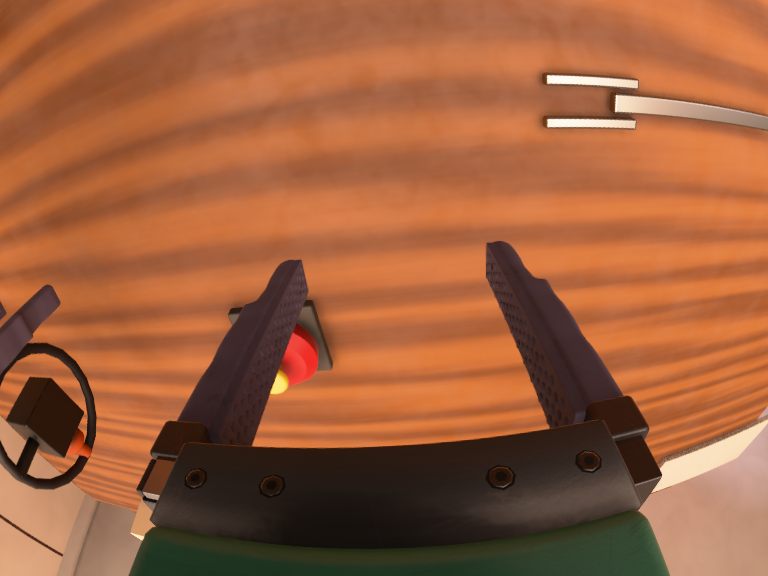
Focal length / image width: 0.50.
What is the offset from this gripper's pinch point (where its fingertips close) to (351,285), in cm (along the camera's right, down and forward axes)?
(-2.9, 0.7, 12.0)

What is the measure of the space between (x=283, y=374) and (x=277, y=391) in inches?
0.71

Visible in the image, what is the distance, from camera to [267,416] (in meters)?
0.393

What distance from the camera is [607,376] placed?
80mm

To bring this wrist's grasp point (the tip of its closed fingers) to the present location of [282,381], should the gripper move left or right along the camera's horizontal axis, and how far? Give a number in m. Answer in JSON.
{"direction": "left", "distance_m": 0.081}

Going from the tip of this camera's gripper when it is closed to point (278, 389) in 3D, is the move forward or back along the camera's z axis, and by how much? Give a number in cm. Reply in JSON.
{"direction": "forward", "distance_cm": 11.1}

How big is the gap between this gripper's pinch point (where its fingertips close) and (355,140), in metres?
0.101

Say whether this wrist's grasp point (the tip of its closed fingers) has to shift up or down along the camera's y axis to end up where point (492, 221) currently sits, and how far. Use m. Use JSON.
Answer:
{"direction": "up", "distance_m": 0.037}

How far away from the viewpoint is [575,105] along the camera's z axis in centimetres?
20.3

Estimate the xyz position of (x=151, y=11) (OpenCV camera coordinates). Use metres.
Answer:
(-0.146, -0.173, 0.163)

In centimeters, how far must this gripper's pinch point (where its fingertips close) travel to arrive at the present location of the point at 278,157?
12.0

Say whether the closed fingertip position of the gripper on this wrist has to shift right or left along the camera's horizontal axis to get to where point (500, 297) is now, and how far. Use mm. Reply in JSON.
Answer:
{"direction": "right", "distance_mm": 39}

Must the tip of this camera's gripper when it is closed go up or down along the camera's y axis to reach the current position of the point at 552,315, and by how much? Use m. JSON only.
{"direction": "down", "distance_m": 0.017}

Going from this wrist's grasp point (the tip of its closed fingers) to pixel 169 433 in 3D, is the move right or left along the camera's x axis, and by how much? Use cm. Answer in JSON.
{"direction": "left", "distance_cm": 5.5}

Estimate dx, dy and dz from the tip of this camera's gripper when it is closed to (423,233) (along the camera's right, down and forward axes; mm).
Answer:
(23, -29, 93)

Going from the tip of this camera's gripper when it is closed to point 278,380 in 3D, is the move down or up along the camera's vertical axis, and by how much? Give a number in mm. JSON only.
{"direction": "down", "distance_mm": 79}

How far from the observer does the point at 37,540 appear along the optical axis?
106.7 centimetres

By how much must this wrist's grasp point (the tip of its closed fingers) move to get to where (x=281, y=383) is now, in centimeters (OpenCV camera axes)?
(-8.2, 8.1, 10.7)
